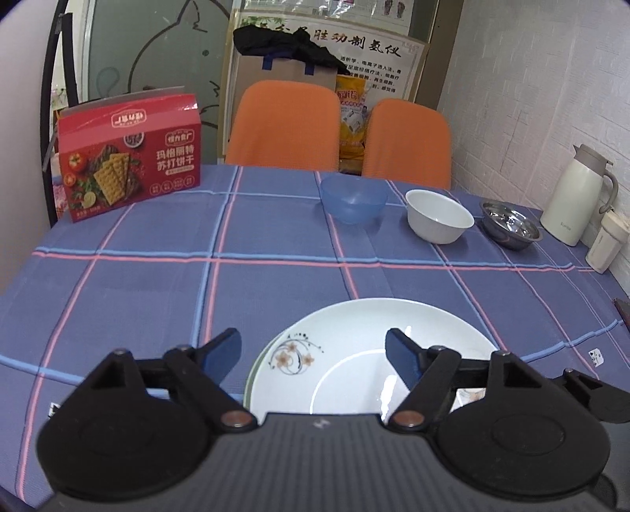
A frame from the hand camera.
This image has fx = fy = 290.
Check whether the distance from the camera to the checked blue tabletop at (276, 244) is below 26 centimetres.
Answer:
No
